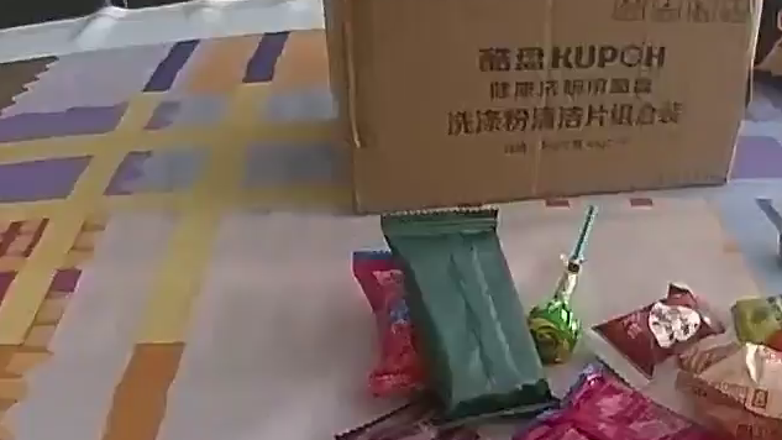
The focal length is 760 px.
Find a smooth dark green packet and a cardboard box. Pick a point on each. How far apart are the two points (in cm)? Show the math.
Smooth dark green packet: pixel (470, 324), depth ≈ 29.0 cm
Cardboard box: pixel (559, 45), depth ≈ 35.6 cm
Difference in the image plane ≈ 14.3 cm
Depth difference = 35.6 − 29.0 = 6.6 cm
Straight-line distance = √(difference in the image plane² + depth difference²) = √(14.3² + 6.6²) = 15.7 cm
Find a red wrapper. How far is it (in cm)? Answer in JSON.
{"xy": [402, 375], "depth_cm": 29.3}
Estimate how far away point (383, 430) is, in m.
0.279
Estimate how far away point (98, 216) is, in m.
0.430
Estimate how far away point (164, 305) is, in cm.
35.8
